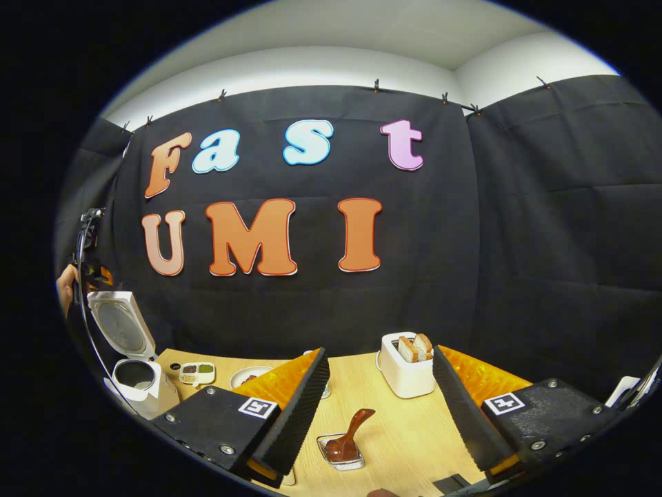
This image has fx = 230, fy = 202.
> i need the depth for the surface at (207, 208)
0.784 meters
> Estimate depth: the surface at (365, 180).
0.818 meters
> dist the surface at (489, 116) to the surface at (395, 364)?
1.288 meters
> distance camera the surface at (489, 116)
0.694 meters
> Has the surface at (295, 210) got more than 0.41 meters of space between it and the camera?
yes
